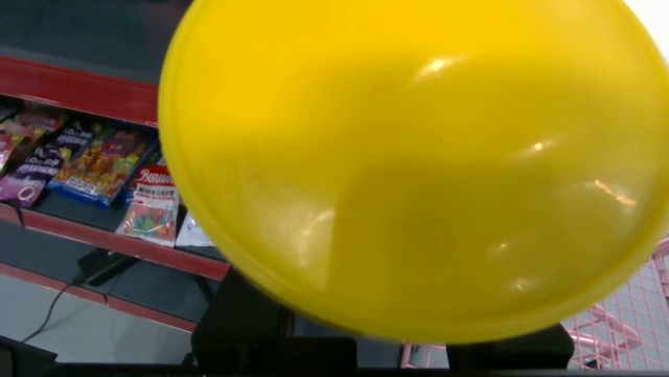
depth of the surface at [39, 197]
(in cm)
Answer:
About 73.3cm.
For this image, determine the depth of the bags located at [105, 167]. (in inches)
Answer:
About 29.6in.
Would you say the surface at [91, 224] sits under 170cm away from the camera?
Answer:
Yes.
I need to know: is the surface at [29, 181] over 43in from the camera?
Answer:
No.
